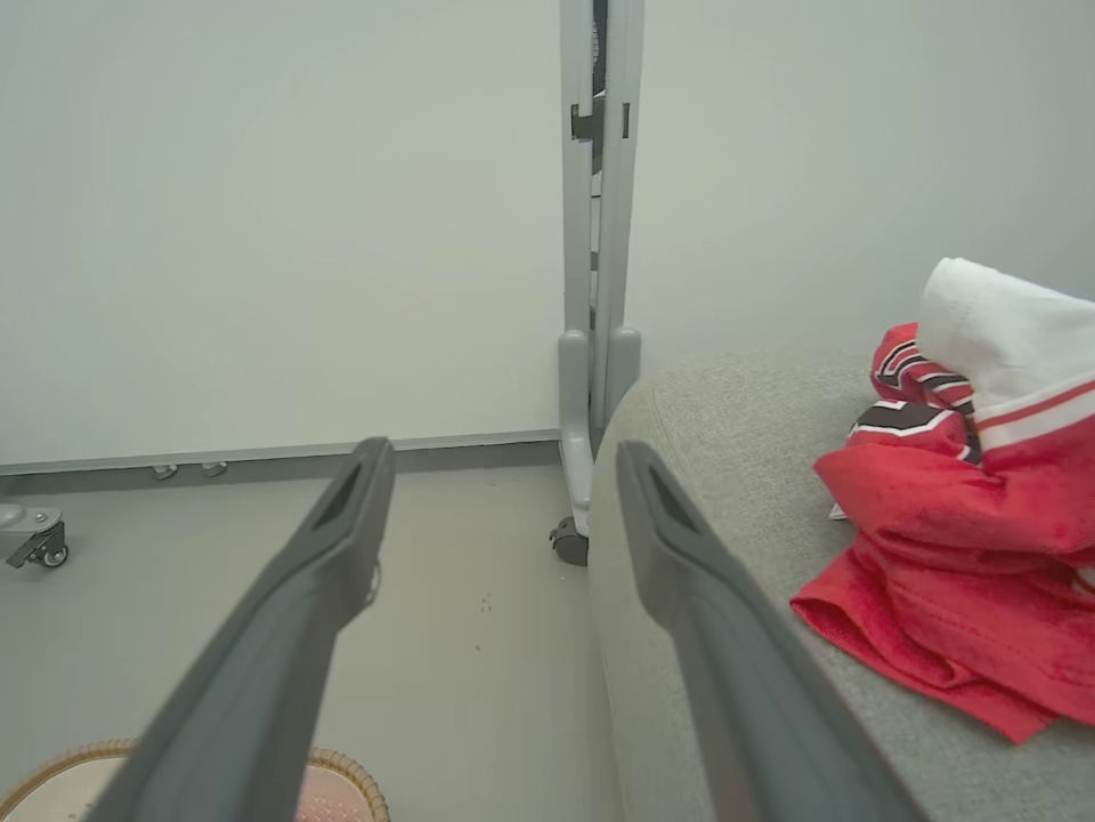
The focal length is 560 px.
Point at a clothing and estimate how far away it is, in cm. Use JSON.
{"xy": [947, 601], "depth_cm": 20.1}
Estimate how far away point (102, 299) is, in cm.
71.9
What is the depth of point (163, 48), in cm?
56.9
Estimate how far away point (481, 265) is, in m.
0.692
